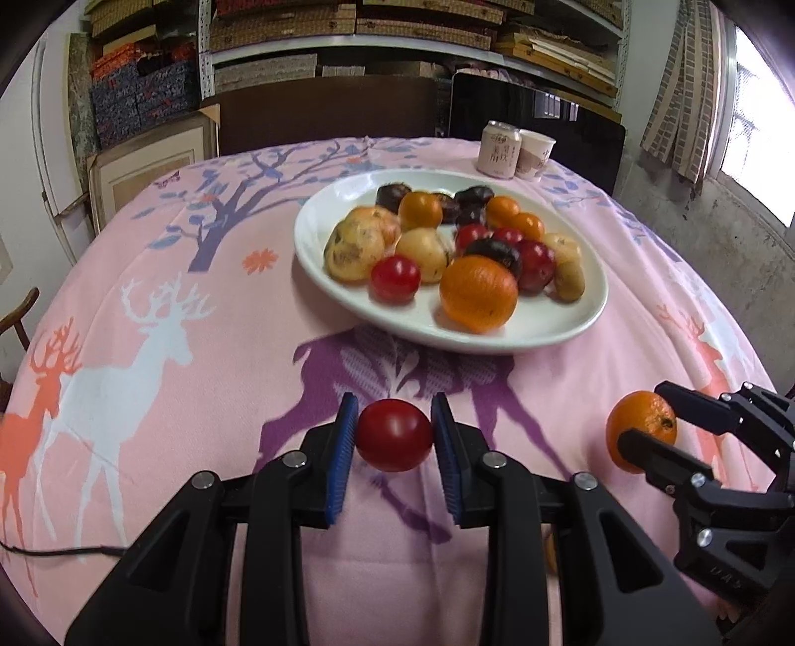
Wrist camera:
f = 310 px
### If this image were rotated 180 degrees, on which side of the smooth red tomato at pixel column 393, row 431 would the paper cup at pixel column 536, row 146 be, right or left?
Left

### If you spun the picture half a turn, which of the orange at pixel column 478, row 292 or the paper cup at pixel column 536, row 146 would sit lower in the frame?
The paper cup

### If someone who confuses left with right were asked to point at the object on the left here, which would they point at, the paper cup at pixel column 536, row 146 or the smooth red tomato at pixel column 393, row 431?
The paper cup

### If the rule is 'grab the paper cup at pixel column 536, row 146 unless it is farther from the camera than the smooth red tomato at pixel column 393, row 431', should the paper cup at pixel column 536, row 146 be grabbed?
No

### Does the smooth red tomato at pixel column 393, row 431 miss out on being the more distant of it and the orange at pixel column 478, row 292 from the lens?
Yes

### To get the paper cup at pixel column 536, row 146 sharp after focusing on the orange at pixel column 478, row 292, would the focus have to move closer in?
No

